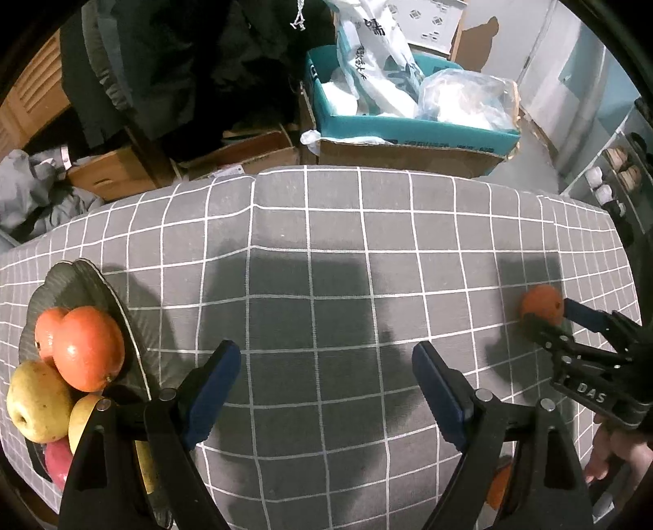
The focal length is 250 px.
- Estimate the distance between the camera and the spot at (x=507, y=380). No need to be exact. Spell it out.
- Fifteen centimetres
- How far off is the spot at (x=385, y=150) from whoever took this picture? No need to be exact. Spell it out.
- Thirty-one centimetres
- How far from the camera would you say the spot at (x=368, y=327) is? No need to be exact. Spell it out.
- Sixteen centimetres
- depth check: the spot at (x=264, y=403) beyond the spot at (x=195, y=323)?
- No
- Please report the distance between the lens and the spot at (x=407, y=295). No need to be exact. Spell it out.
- Seventeen centimetres
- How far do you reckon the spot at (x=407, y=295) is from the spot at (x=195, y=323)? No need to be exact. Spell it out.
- Fifteen centimetres
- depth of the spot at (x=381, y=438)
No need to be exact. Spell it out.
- Thirteen centimetres
